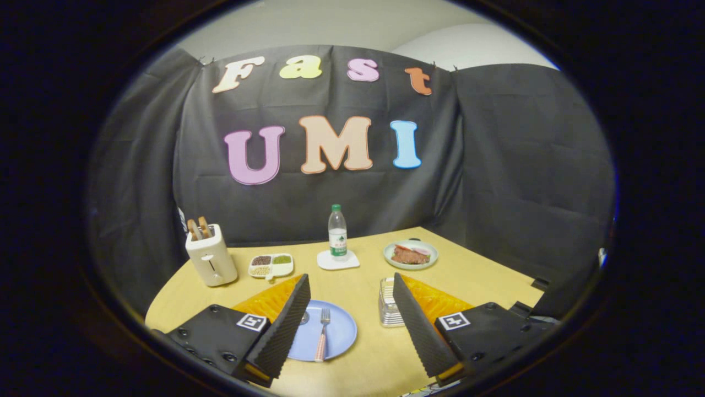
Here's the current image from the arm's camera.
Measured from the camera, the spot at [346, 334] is 27.7 cm away.
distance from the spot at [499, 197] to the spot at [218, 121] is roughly 158.0 cm
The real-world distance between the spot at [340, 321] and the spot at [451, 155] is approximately 109.4 cm.
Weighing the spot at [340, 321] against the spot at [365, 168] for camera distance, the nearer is the spot at [340, 321].
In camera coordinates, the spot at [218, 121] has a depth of 61.8 cm.
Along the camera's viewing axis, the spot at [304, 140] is 76.8 cm out.
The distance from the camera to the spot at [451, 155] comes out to 95.4 cm.
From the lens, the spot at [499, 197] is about 77.2 cm away.
